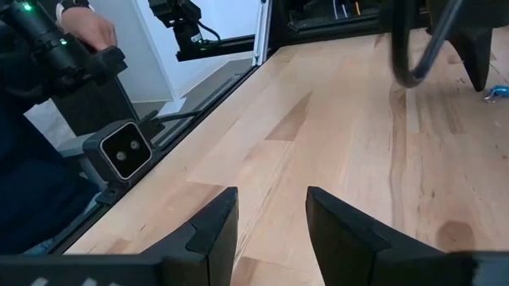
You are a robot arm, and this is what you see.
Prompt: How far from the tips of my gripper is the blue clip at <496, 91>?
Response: About 25.9 cm

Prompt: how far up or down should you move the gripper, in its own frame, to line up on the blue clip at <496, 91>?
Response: Up: 2.2 cm

